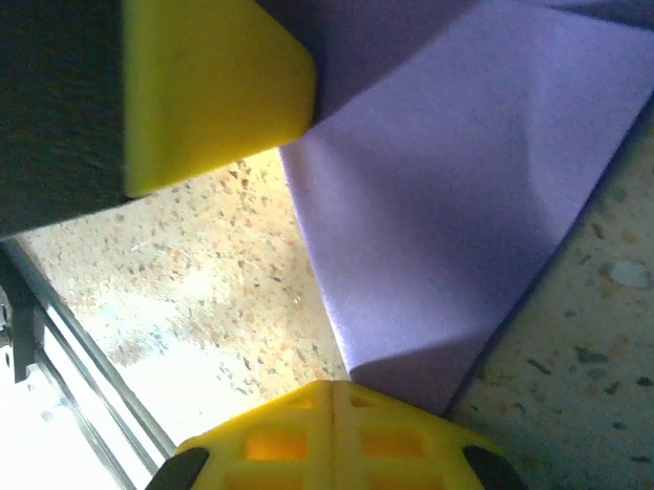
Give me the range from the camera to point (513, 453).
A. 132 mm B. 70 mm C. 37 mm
B
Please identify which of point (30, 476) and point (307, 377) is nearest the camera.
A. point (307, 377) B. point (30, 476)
A
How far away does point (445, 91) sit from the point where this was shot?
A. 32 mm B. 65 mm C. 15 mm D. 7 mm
B
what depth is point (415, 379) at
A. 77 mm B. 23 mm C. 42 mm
A
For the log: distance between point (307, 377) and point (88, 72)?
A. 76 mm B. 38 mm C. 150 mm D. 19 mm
A
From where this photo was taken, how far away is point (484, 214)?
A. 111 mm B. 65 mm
B
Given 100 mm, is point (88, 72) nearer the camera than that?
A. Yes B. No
A
